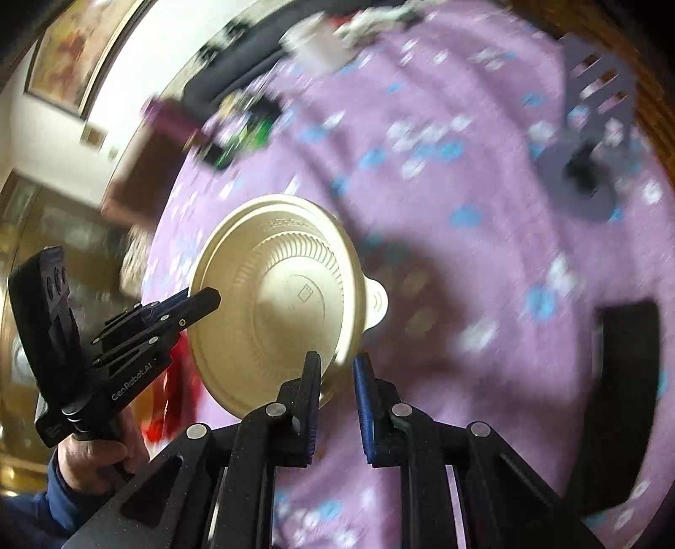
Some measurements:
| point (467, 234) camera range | 0.173m |
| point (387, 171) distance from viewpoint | 0.225m |
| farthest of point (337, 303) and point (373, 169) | point (373, 169) |
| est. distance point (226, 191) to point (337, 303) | 0.321m |
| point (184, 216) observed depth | 0.454m |
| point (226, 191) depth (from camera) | 0.378m |
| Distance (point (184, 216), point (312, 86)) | 0.354m |
